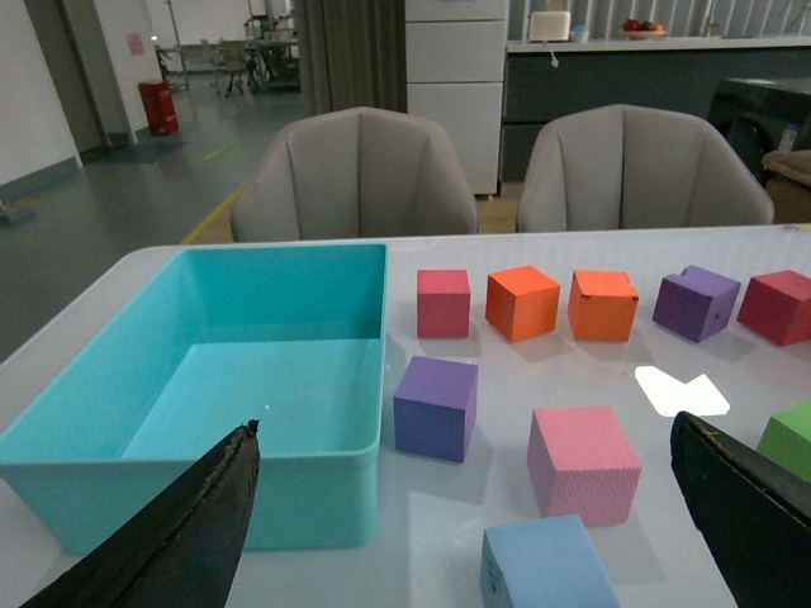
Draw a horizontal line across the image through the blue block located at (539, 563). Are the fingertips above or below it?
In the image, the fingertips are above the blue block located at (539, 563).

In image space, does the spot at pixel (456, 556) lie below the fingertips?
Yes.

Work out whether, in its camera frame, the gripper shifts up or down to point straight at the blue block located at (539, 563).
Head down to aim at the blue block located at (539, 563).

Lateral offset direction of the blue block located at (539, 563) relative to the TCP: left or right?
I'd say right.

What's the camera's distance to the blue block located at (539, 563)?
I'd estimate 10.8 in.

